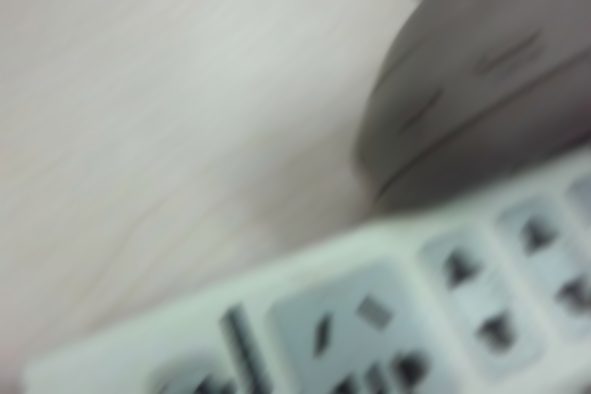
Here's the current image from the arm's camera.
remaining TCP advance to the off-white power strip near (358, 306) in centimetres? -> 2.1 centimetres
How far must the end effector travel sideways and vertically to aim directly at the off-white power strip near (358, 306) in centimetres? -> Right: 3.2 centimetres; up: 0.3 centimetres
